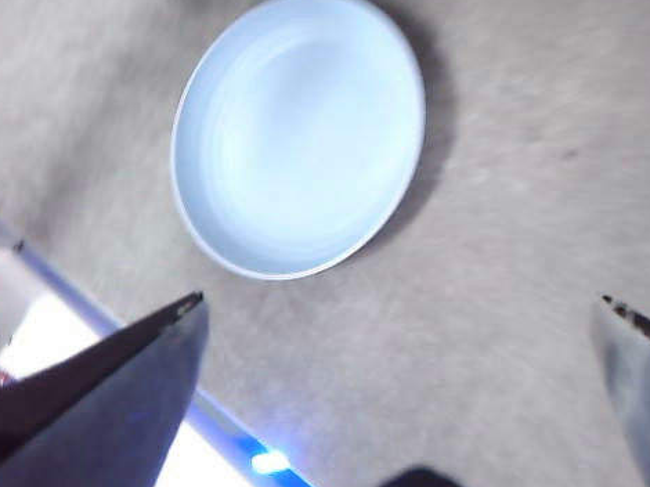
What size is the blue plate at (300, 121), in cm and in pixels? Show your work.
Actual size ≈ 20.0 cm
Edges: (230, 269), (364, 0)
Size in pixels = √((364 − 230)² + (269 − 0)²) = 301 px
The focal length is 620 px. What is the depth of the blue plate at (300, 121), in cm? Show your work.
Distance = focal length × actual size ÷ size in pixels = 620 × 20.0 ÷ 301 = 41.2 cm
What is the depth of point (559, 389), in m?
0.343
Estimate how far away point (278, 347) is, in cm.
42.0
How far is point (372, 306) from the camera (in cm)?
39.8
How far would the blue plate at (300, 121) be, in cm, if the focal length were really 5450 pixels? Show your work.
Distance = focal length × actual size ÷ size in pixels = 5450 × 20.0 ÷ 301 = 362.1 cm
